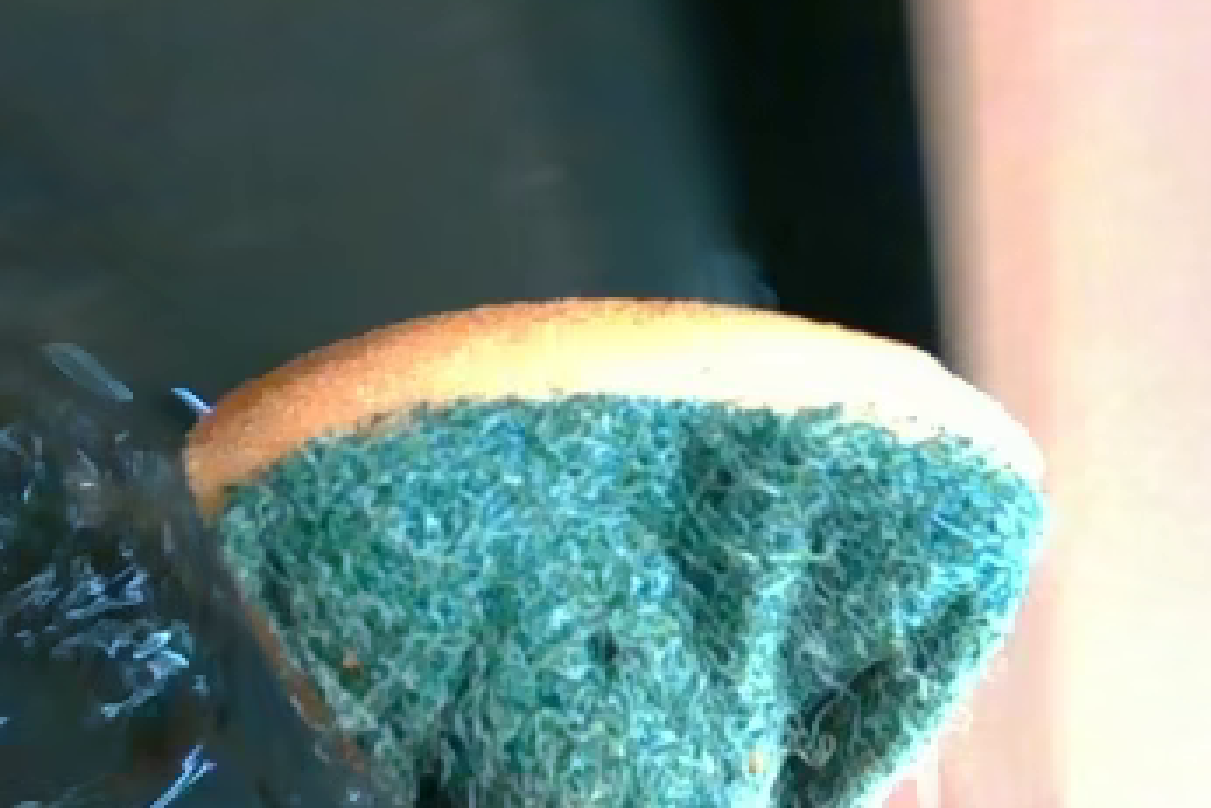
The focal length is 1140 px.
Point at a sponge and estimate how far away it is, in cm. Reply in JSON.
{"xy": [631, 606], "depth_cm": 7.3}
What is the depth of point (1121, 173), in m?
0.423
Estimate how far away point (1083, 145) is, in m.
0.412
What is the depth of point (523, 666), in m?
0.073
